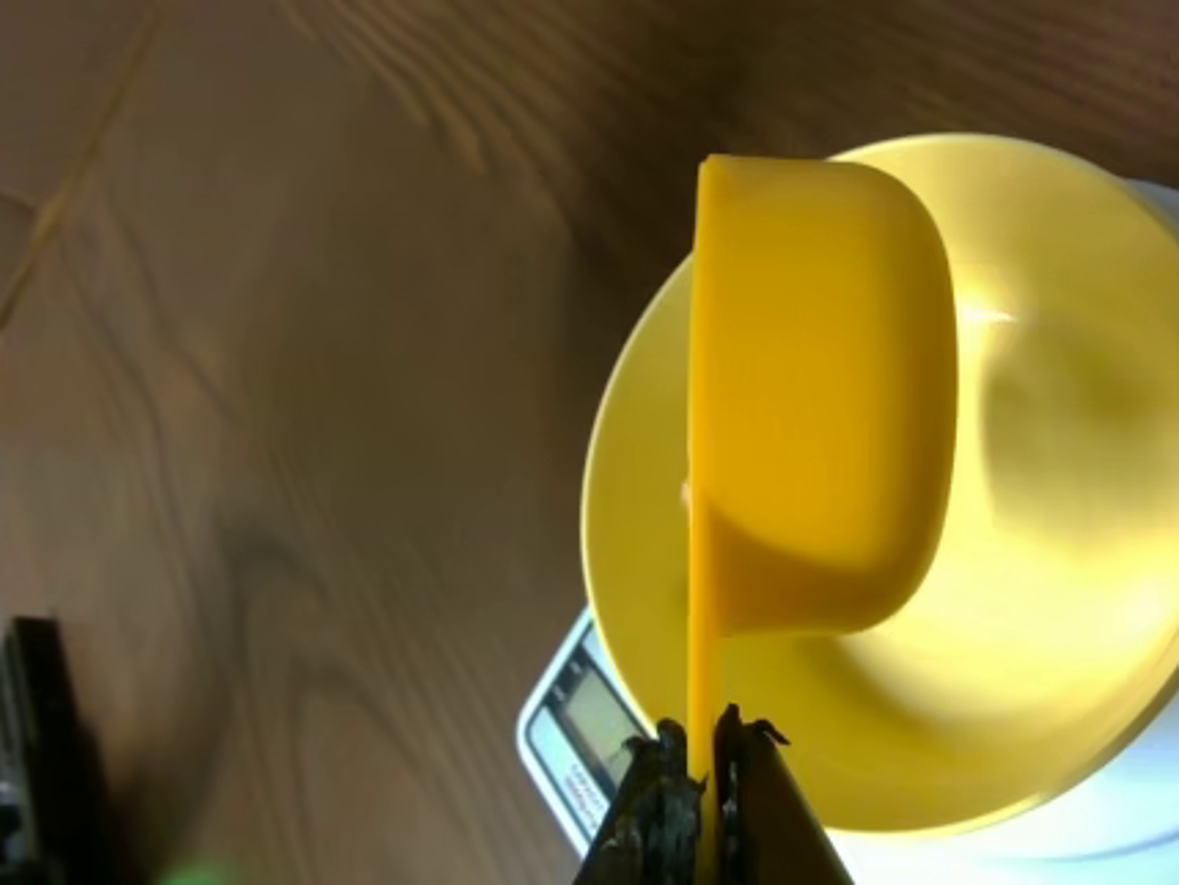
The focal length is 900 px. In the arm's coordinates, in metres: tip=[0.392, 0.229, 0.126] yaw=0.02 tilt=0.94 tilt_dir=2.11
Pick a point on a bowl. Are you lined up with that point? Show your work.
Bowl: pixel (952, 713)
Going straight down, the gripper lands at: (878, 819)
Gap right in the image ≈ 0.001 m
Gap up in the image ≈ 0.019 m
Image right, in the arm's axes = (cos(yaw), sin(yaw)) = (cos(0.02), sin(0.02)) = (1.000, 0.020)
Image up, in the arm's axes = (-sin(yaw), cos(yaw)) = (-0.020, 1.000)
Move = gap right · image right + gap up · image up = 0.001 · (1.000, 0.020) + 0.019 · (-0.020, 1.000) = (0.001, 0.019) m
Goal = tip + move = (0.392, 0.229) + (0.001, 0.019) = (0.393, 0.248) m
Length of the move = √(0.001² + 0.019²) = 0.019 m
Lined up (within 0.02 m)? 0.019 < 0.02, so yes
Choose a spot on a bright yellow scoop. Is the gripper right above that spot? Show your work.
Bright yellow scoop: pixel (825, 300)
Going straight down, the gripper lands at: (878, 819)
Gap right in the image ≈ 0.022 m (measured parallel to the ground, though from here the point appears left of the landing spot)
Gap up in the image ≈ 0.053 m
Image right, in the arm's axes = (cos(yaw), sin(yaw)) = (cos(0.02), sin(0.02)) = (1.000, 0.020)
Image up, in the arm's axes = (-sin(yaw), cos(yaw)) = (-0.020, 1.000)
Move = gap right · image right + gap up · image up = 0.022 · (1.000, 0.020) + 0.053 · (-0.020, 1.000) = (0.021, 0.053) m
Goal = tip + move = (0.392, 0.229) + (0.021, 0.053) = (0.413, 0.282) m
Length of the move = √(0.021² + 0.053²) = 0.057 m
Lined up (within 0.02 m)? 0.057 ≥ 0.02, so no
